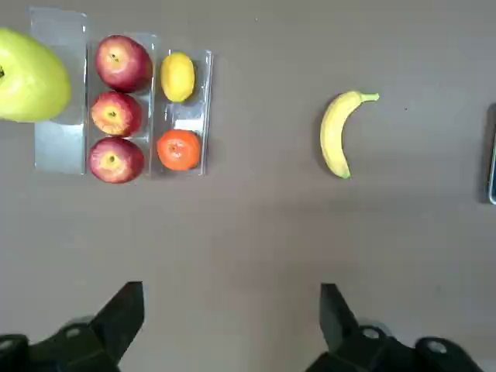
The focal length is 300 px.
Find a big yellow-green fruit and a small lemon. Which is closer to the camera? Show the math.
Big yellow-green fruit: pixel (31, 75), depth ≈ 36.9 cm
Small lemon: pixel (177, 76), depth ≈ 51.0 cm
Depths: 36.9 < 51.0
Closer: big yellow-green fruit
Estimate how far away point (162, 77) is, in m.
0.518
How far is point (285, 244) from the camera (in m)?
0.635
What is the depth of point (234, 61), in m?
0.572
